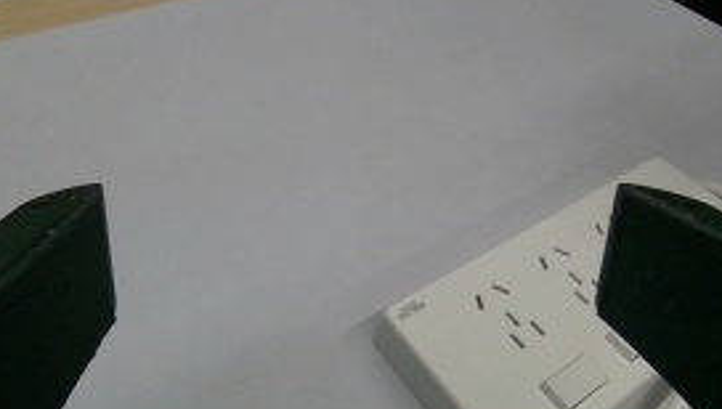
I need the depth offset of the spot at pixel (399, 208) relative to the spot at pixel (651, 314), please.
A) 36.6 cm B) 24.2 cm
B) 24.2 cm
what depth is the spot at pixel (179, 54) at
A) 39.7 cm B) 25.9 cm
A) 39.7 cm
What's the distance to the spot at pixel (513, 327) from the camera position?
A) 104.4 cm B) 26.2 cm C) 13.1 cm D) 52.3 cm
B) 26.2 cm
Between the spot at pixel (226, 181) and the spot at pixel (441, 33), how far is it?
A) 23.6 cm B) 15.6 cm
A) 23.6 cm
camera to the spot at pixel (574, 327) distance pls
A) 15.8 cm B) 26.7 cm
B) 26.7 cm
